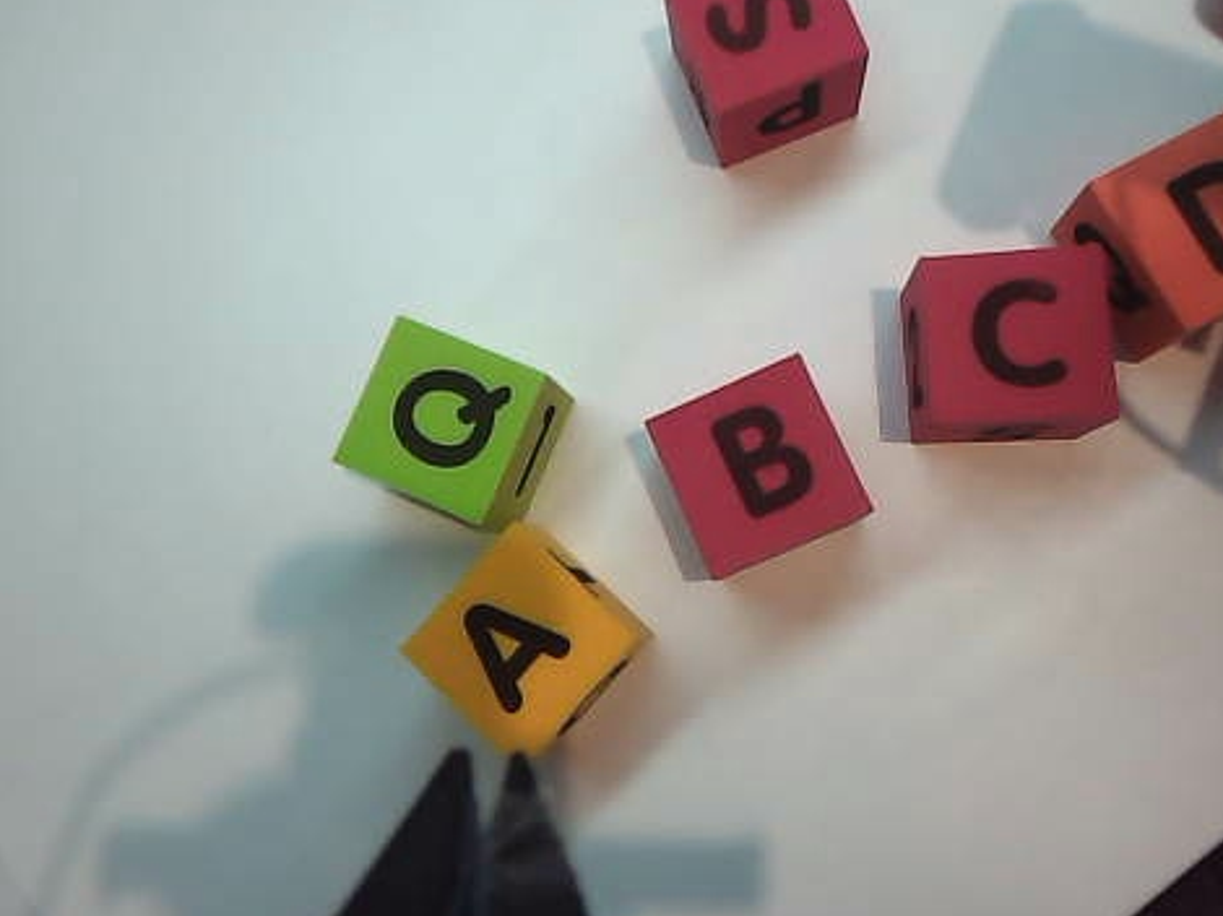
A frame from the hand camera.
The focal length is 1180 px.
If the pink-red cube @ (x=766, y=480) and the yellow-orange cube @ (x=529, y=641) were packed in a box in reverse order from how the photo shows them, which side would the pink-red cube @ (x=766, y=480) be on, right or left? left
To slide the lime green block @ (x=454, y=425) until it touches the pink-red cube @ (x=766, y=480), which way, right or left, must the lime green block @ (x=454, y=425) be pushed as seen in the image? right
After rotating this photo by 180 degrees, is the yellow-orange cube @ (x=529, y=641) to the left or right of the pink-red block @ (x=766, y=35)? right
